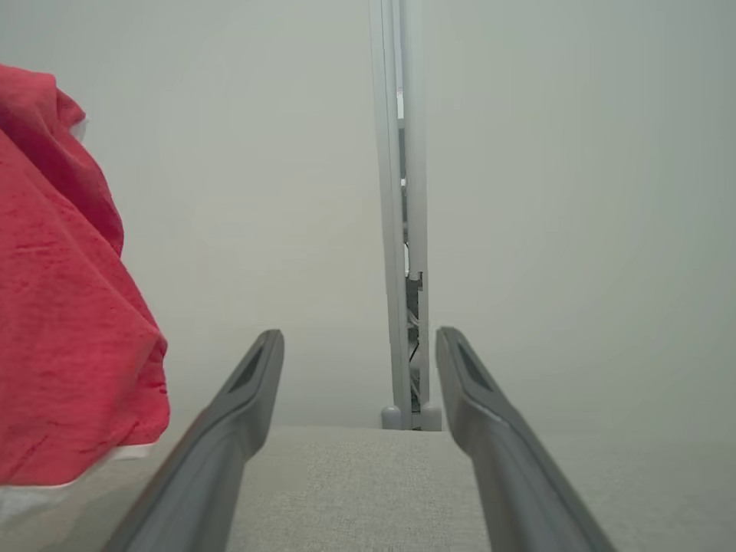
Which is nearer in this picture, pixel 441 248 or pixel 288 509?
pixel 288 509

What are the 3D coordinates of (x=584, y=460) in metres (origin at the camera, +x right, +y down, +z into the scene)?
(0.202, 0.172, 0.353)

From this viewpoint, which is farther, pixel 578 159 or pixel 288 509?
pixel 578 159

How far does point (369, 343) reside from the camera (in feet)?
2.249

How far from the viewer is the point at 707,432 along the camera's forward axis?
63.8 cm

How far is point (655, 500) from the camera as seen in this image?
0.297 metres

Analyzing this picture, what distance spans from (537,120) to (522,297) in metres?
0.277

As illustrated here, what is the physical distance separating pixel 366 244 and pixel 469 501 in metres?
0.423

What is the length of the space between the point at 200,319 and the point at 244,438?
0.692m

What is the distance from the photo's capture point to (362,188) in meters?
0.626

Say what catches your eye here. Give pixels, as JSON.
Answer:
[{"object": "garment", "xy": [10, 292]}]

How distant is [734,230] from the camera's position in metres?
0.558

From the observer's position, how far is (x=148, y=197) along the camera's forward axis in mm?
656

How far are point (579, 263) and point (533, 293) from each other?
83 millimetres

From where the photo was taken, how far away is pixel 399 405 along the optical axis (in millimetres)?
710

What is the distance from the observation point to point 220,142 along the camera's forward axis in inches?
24.62

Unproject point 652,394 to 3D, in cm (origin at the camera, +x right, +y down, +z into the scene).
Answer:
(48.0, 20.1, 64.2)

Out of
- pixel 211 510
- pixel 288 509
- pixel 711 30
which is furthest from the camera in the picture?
pixel 711 30
